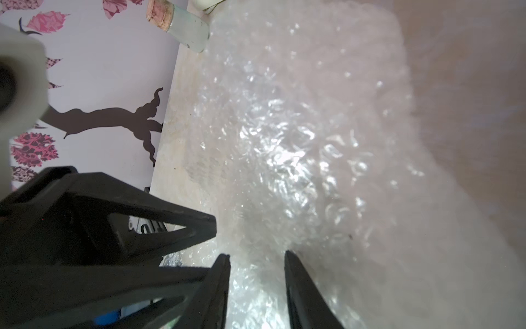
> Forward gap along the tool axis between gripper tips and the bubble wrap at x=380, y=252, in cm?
4 centimeters forward.
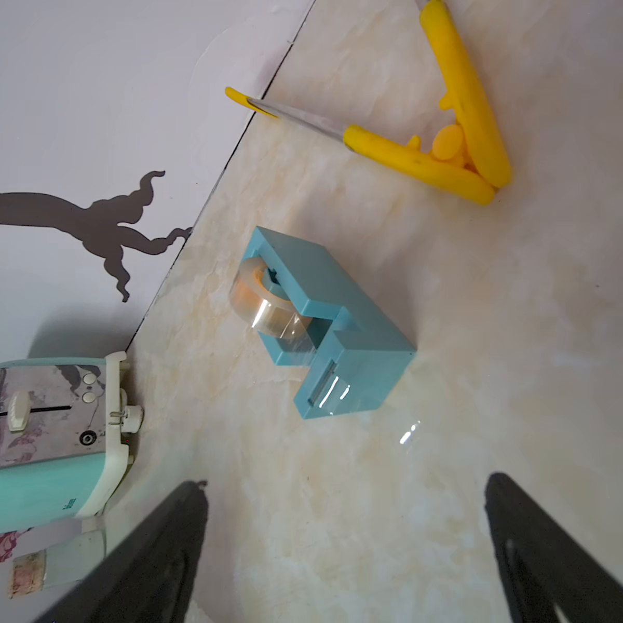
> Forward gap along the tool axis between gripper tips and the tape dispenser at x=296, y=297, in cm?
11 centimeters forward.
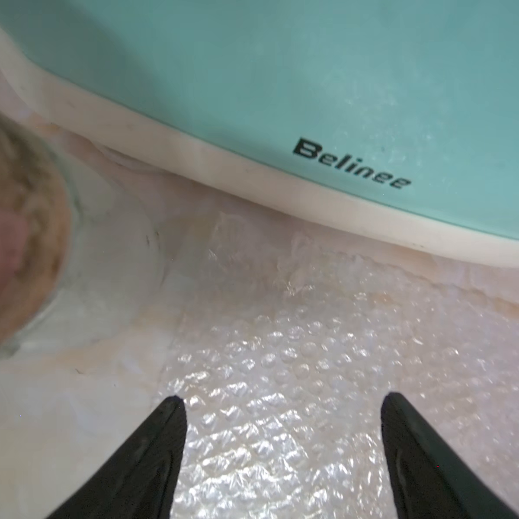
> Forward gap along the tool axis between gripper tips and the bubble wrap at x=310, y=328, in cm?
5 centimeters forward.
